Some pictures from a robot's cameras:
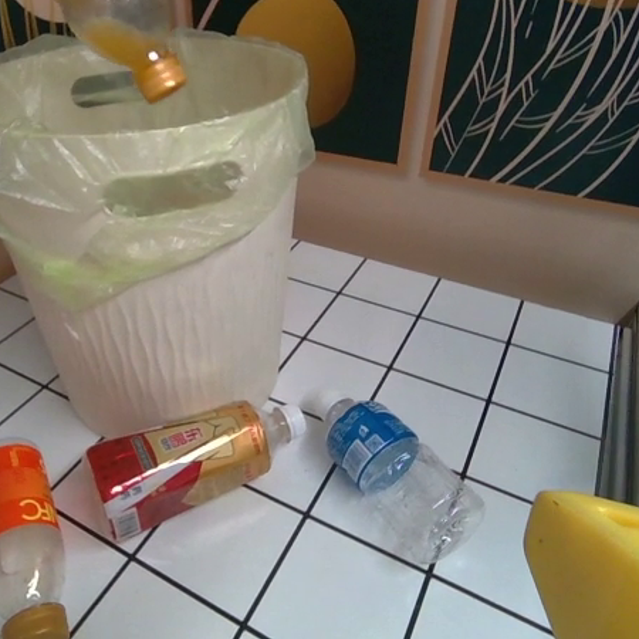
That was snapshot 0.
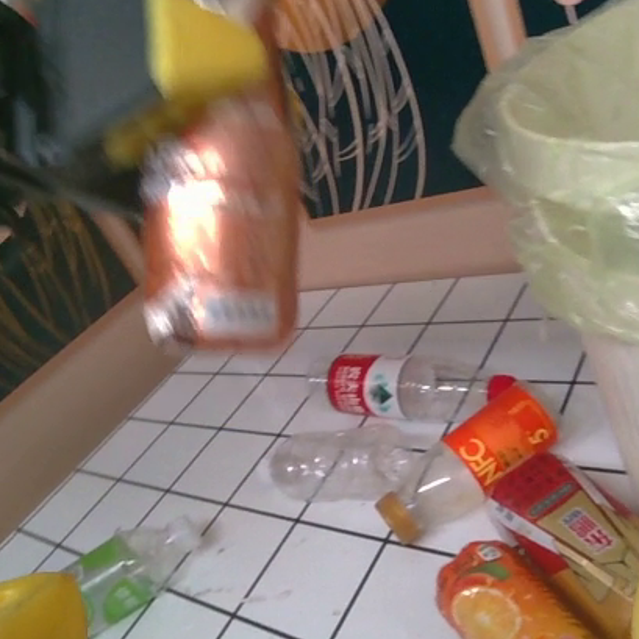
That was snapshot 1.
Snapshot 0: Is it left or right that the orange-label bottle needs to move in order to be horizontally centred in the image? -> right
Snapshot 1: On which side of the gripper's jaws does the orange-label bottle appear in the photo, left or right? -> right
